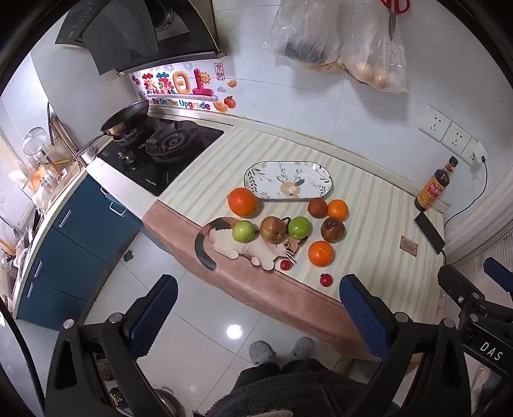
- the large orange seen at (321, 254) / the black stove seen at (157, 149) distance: 0.747 metres.
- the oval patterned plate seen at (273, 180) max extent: 0.282 metres.
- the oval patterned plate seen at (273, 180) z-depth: 0.626 metres.
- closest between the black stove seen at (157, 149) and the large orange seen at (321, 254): The large orange.
